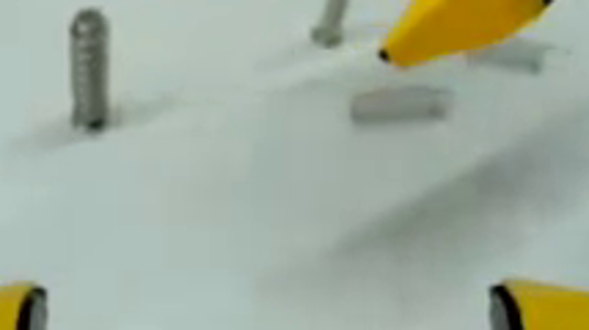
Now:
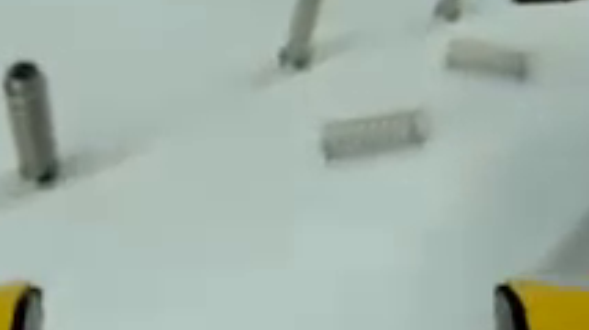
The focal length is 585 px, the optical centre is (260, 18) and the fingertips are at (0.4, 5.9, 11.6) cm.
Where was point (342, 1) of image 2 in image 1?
out of view
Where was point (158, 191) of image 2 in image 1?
[200, 143]
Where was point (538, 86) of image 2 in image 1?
[551, 75]
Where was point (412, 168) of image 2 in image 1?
[435, 141]
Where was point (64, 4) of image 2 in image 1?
out of view
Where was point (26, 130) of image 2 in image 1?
[85, 75]
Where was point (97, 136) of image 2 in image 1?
[145, 91]
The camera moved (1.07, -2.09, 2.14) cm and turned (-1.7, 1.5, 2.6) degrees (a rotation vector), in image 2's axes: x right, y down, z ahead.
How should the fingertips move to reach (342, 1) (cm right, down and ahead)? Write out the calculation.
Match in image 1: out of view, so can't triangulate
Depth ~ 35.2 cm
Right of the camera = (x - centre x) * depth / focal length = (342 - 260) * 35.2 / 585 = 4.9 cm
Down from the camera = (y - centre y) * depth / focal length = (1 - 18) * 35.2 / 585 = -1.0 cm
Offset = (right, down, depth) - fingertips = (4.9, -1.0, 35.2) - (0.4, 5.9, 11.6) = (4.5, -6.9, 23.6) cm
Would the fingertips close on that exact spot? no
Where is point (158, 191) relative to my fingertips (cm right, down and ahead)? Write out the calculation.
Match in image 1: (200, 143)
Lens distortion: small
Without the rotation = (200, 143) rotated by (1.7, -1.5, -2.6) degrees = (190, 128)
Disparity in y = 128 - 191 = -63 px
Pixels from centre = 128 - 18 = 110 px
Depth = (focal length * move down - pixels from centre * move ahead) / disparity = (585 * (-2.09) - 110 * 2.14) / (-63) = (-1222.65 - 235.4) / (-63) = -1458.05 / (-63) = 23.1 cm
Right of the camera ~ -4.2 cm
Down from the camera ~ 7.1 cm
Offset = (right, down, depth) - fingertips = (-4.2, 7.1, 23.1) - (0.4, 5.9, 11.6) = (-4.6, 1.2, 11.5) cm
Would the fingertips close on that exact spot? no
